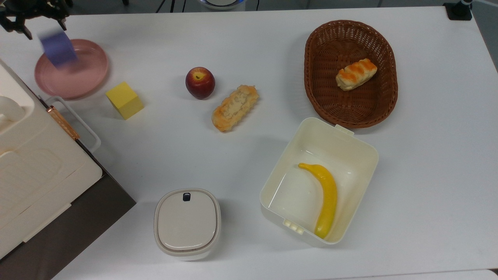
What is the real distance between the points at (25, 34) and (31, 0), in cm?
13.0
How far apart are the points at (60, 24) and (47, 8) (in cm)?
4.4
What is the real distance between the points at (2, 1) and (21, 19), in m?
0.070
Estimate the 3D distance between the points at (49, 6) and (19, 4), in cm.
9.2
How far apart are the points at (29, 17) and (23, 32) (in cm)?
5.8
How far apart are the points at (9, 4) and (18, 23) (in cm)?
7.6
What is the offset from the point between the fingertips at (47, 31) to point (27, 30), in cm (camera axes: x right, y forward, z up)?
-3.4, -2.2, -0.4
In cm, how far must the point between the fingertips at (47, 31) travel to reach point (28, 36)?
4.3
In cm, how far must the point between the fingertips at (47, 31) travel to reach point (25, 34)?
4.7
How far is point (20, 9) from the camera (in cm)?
72.2
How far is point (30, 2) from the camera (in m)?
0.720
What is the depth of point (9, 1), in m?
0.696
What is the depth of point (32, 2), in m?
0.724
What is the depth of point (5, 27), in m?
0.776
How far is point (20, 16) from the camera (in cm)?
75.7
